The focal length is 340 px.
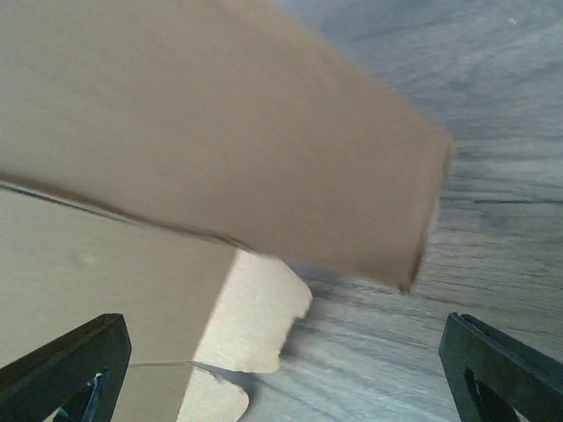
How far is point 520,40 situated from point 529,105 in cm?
4.6

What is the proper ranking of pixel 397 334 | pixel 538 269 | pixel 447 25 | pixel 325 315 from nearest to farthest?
pixel 538 269
pixel 397 334
pixel 325 315
pixel 447 25

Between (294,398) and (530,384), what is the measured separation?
15.4 cm

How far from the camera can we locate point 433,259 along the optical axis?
0.584 ft

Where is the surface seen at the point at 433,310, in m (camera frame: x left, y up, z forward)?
(-0.076, -0.049, 0.168)

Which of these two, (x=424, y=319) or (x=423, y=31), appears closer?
(x=424, y=319)

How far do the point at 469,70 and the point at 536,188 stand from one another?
8.7 cm

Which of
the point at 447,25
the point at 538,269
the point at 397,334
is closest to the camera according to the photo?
the point at 538,269

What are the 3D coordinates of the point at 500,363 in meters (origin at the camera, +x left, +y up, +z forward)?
(-0.046, -0.032, 0.071)

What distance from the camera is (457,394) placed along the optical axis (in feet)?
0.288

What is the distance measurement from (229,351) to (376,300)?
85 millimetres

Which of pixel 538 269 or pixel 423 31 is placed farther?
pixel 423 31

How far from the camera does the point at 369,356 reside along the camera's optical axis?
178 millimetres

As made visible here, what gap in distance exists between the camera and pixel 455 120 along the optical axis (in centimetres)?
20.0

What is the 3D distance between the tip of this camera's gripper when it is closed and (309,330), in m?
0.116

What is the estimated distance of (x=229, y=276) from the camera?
18.0 cm

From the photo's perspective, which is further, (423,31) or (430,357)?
(423,31)

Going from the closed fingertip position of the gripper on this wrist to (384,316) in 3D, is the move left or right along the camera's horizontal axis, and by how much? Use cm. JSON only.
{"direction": "right", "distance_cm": 5.4}

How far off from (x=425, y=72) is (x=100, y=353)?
23.7 centimetres

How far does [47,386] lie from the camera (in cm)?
6.5

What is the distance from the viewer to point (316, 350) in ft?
0.644

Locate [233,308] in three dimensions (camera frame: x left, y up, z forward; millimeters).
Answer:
(25, -52, 183)

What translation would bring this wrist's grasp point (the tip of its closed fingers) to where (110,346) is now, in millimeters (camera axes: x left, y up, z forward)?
(45, 0, -8)

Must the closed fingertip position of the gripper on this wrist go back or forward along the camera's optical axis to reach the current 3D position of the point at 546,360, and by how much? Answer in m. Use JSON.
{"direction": "back", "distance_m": 0.029}

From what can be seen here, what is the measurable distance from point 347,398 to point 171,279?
0.357ft

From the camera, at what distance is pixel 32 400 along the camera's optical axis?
0.203 feet

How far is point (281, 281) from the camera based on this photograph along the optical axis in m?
0.188
